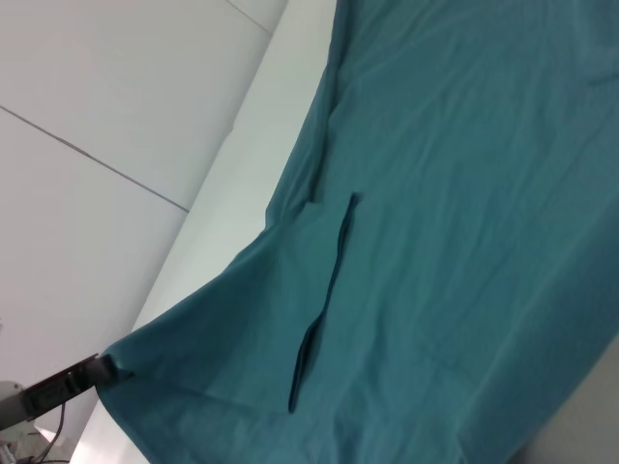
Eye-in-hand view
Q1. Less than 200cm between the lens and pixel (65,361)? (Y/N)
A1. Y

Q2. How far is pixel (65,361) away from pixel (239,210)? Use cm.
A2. 38.2cm

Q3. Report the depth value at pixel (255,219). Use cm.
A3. 70.3cm

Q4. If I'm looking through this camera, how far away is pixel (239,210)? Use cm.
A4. 77.1cm

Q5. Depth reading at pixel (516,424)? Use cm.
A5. 27.7cm

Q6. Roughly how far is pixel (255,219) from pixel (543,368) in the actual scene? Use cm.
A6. 47.0cm

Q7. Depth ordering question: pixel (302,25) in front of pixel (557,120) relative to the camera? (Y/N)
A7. N

